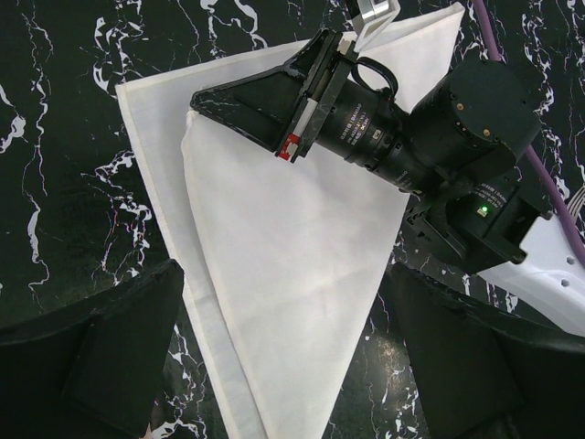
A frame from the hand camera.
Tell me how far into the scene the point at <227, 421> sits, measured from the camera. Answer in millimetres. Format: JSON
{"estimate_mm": 364}
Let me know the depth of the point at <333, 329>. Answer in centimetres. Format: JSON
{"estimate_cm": 40.8}
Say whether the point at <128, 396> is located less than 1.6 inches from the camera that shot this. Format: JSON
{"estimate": false}
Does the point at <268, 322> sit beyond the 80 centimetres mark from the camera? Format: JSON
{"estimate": false}
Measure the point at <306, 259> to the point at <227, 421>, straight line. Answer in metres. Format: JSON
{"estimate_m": 0.188}
